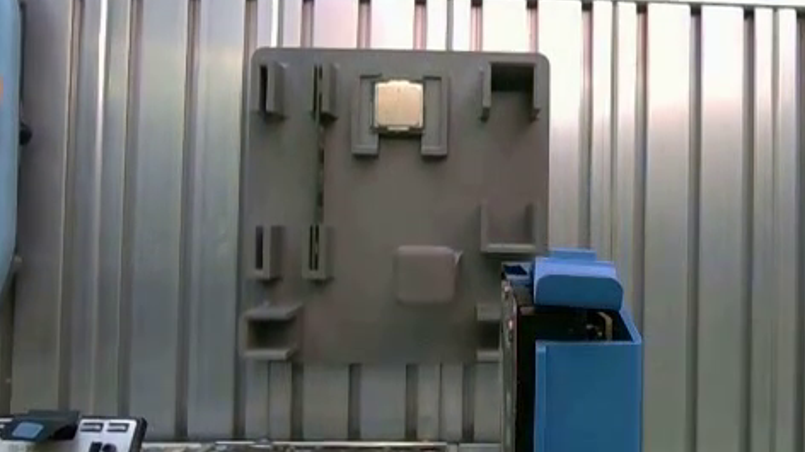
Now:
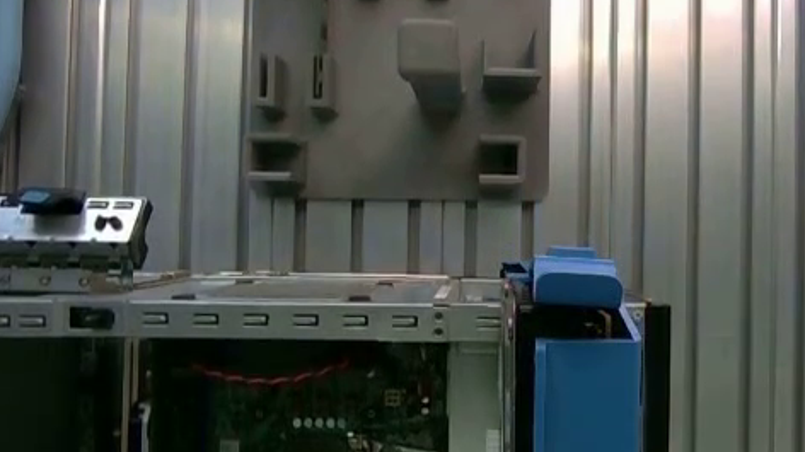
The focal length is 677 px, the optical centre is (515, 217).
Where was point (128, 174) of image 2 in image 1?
[124, 339]
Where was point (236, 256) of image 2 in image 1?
[233, 425]
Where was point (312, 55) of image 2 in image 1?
[309, 224]
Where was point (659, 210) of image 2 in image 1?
[658, 369]
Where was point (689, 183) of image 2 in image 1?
[689, 341]
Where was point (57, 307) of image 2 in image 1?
out of view
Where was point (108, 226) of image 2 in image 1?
out of view
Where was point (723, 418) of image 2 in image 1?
out of view
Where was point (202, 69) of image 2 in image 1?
[197, 232]
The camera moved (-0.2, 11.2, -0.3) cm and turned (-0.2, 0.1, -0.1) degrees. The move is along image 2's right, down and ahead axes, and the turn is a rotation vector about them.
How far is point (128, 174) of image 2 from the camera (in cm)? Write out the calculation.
In image 1: (124, 339)
Lens distortion: small
With the camera's turn undone = (124, 339) rotated by (0.2, -0.1, 0.1) degrees = (122, 336)
Parallax in y = 336 - 174 = 162 px
Pixels from centre = 336 - 217 = 119 px
Depth = (focal length · move down - pixels from centre · move ahead) / parallax = (677 · 11.2 - 119 · (-0.3)) / 162 = (7582.4 - (-35.7)) / 162 = 7618.1 / 162 = 47.0 cm
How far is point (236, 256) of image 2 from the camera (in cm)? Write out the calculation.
In image 1: (233, 425)
Lens distortion: small
With the camera's turn undone = (233, 425) rotated by (0.2, -0.1, 0.1) degrees = (232, 422)
Parallax in y = 422 - 256 = 166 px
Pixels from centre = 422 - 217 = 205 px
Depth = (focal length · move down - pixels from centre · move ahead) / parallax = (677 · 11.2 - 205 · (-0.3)) / 166 = (7582.4 - (-61.5)) / 166 = 7643.9 / 166 = 46.0 cm
